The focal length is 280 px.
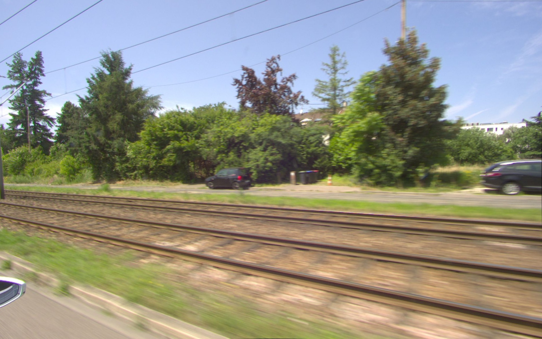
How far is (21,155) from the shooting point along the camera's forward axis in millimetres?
45073

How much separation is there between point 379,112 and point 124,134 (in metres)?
27.3

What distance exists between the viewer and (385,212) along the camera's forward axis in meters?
8.58

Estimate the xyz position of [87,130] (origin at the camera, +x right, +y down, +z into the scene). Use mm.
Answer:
(-20009, -4590, 30193)

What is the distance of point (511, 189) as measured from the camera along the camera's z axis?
12.6m

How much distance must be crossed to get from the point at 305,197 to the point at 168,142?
1732cm

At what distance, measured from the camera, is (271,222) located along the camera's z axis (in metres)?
7.62

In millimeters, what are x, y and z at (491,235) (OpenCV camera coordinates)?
(4239, 1132, 5348)

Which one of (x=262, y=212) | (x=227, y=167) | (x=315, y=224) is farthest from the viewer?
(x=227, y=167)

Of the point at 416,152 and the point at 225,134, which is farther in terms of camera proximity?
the point at 225,134

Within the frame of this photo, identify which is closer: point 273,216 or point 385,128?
point 273,216

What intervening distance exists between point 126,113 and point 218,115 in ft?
36.2

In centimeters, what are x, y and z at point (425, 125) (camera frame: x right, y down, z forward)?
(834, -258, 1501)

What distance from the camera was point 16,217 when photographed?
8.86 m

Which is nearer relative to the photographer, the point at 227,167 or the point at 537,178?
the point at 537,178

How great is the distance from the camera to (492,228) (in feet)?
20.9

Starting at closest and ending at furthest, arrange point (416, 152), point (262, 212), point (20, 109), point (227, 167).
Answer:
point (262, 212) < point (416, 152) < point (227, 167) < point (20, 109)

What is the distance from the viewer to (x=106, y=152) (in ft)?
115

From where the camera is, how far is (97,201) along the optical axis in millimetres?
12905

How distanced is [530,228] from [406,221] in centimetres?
249

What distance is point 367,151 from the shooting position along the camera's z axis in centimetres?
1812

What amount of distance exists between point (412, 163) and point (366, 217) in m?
9.46

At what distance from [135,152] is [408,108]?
25159 millimetres
